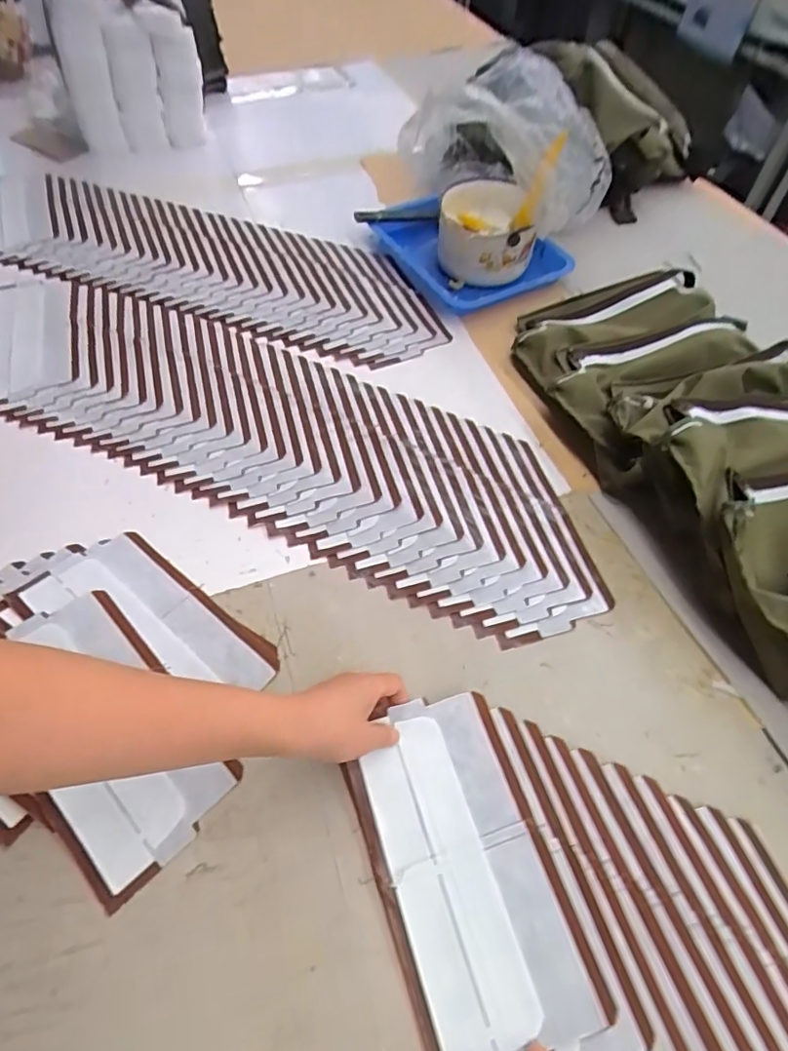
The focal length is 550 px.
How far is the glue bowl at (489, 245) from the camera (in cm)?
76.1
